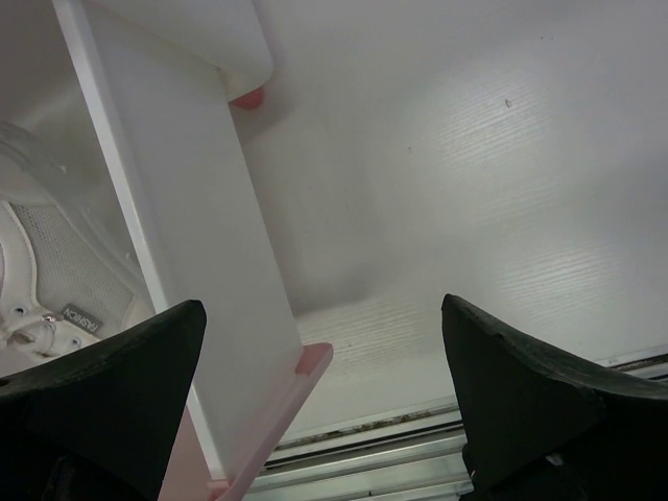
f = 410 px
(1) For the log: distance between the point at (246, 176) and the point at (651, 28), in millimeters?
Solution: 339mm
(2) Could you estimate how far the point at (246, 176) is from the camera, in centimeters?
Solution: 32.1cm
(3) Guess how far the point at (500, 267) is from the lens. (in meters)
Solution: 0.374m
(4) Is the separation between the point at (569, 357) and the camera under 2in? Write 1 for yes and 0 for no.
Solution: 0
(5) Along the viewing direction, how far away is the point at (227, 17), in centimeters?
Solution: 26.4cm
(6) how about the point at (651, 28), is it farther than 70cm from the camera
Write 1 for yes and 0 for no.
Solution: 0
